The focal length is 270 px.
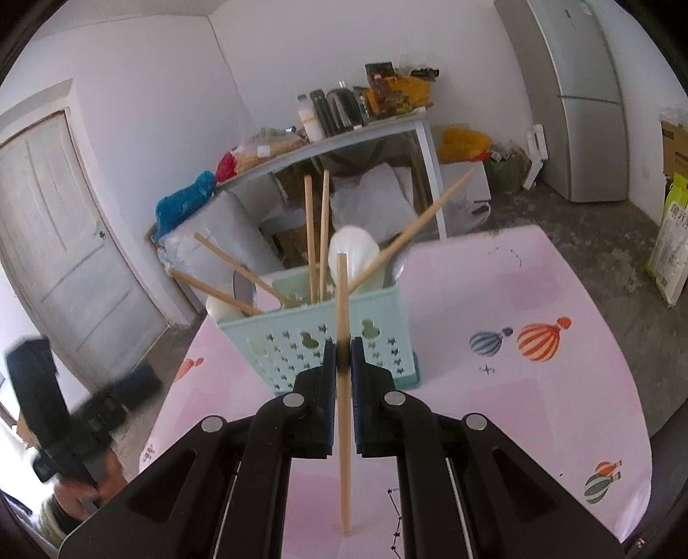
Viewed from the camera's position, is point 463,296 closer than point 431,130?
Yes

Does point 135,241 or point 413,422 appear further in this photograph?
point 135,241

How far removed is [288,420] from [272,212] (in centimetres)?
163.3

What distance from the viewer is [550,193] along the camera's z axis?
1443 mm

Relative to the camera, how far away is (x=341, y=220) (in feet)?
4.95

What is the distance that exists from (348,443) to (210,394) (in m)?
0.34

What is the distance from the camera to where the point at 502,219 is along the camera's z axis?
1.38m

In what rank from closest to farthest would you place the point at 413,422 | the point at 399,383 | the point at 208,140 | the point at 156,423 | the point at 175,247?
the point at 413,422 → the point at 399,383 → the point at 156,423 → the point at 175,247 → the point at 208,140

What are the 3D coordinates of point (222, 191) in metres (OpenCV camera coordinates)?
(-0.573, -0.449, 1.135)

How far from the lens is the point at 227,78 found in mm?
1872

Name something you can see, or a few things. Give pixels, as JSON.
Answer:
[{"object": "door", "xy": [56, 241]}, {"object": "basket", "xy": [318, 340]}]

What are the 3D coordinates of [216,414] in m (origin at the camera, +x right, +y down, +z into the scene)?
(-0.182, 0.191, 0.325)

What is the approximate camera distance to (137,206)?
1.27 metres

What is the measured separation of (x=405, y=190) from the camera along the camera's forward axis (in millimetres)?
1519

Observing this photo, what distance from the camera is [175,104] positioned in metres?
1.43

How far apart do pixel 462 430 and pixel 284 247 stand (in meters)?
1.55

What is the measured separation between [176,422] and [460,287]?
1.656 feet

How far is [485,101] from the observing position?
4.797 ft
